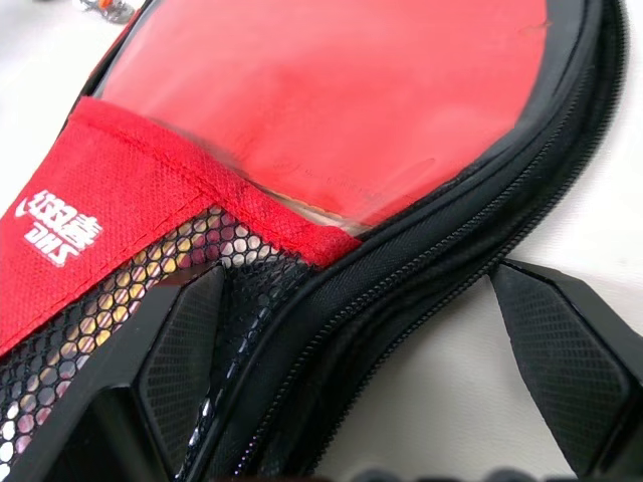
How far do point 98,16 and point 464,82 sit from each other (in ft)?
0.721

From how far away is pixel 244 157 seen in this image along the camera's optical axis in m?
0.115

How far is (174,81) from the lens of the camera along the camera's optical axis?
0.132 m

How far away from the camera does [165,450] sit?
6.5 centimetres

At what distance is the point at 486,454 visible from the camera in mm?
93

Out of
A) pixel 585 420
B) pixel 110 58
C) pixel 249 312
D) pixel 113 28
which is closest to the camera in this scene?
pixel 585 420

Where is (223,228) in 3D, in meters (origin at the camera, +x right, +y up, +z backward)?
(-0.024, 0.003, -0.103)

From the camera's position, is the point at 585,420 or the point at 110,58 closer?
the point at 585,420

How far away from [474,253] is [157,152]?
9.3 centimetres

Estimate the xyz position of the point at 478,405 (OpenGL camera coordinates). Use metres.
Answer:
(0.040, -0.041, -0.097)

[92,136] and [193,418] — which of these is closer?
[193,418]

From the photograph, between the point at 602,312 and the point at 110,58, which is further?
the point at 110,58

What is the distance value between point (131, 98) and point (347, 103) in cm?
7.5

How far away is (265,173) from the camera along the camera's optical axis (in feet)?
0.359

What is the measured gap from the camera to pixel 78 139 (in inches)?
4.98

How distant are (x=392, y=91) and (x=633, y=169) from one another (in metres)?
0.072

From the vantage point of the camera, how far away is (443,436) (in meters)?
0.095

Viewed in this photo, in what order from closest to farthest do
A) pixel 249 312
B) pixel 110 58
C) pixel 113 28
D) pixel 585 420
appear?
pixel 585 420 < pixel 249 312 < pixel 110 58 < pixel 113 28

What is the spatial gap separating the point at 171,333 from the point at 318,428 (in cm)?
4.3

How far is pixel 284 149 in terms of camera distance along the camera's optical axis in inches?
4.51

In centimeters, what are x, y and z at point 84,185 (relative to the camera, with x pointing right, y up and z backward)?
(-7.1, 1.7, -12.0)

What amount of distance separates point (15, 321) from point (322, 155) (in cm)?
9.6

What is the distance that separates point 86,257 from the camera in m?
0.110
